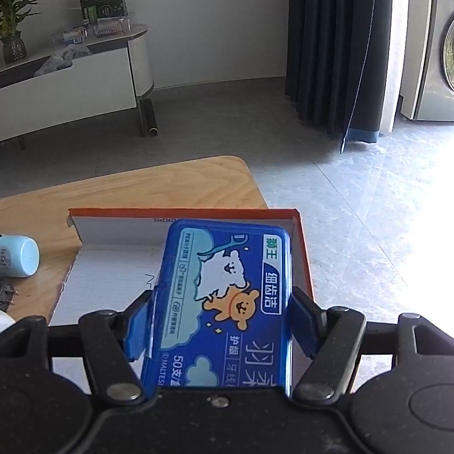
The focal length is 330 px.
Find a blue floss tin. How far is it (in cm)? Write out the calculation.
Position in the image: (221, 329)
Opposite edges: (153, 305), (287, 305)
Apparent size = 287 - 153 = 134 px
Physical size: about 5.0 cm
Depth = focal length * physical size / apparent size = 330 * 5.0 / 134 = 12.3 cm
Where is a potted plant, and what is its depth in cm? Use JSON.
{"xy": [5, 8], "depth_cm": 89.6}
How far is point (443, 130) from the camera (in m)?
1.31
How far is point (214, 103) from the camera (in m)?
1.52
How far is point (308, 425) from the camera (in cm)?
4.8
